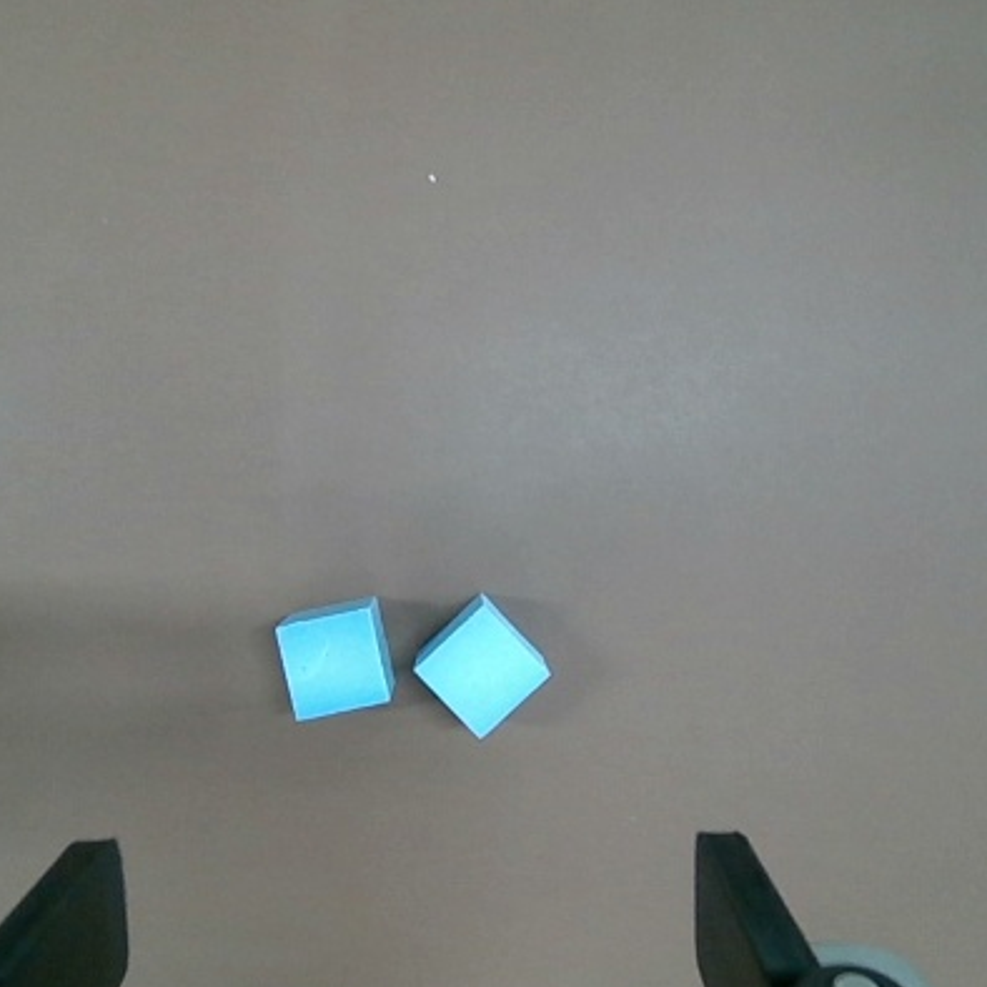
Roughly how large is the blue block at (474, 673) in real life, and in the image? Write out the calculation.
True size ≈ 6.4 cm
Edges: (443, 703), (518, 632)
Apparent size = √((518 - 443)² + (703 - 632)²) = 103 px
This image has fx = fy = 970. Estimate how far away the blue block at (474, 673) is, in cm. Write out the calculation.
Depth = focal length × true size / apparent size = 970 × 6.4 / 103 = 60.3 cm
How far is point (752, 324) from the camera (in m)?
0.644
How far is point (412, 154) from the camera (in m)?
0.641
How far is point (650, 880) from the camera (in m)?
0.656
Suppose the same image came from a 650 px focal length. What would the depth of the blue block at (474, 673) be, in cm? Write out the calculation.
Depth = focal length × true size / apparent size = 650 × 6.4 / 103 = 40.4 cm
